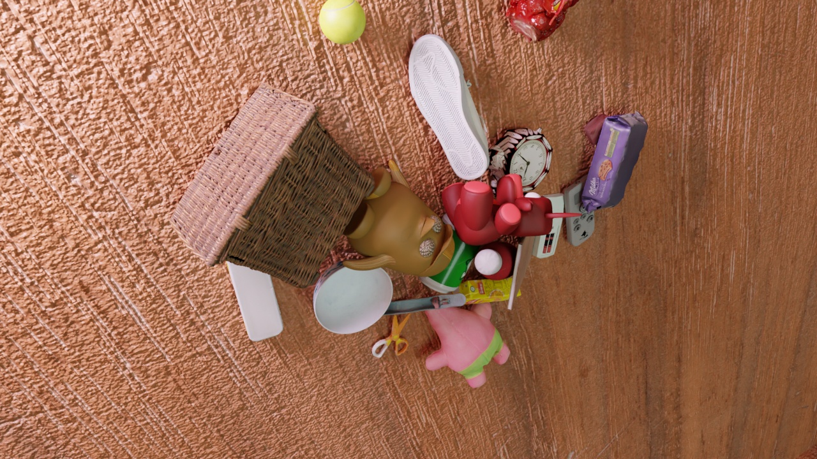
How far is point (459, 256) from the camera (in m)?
1.05
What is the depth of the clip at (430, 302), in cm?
108.8
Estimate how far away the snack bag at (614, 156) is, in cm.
116.8
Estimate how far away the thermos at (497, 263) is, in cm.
107.9
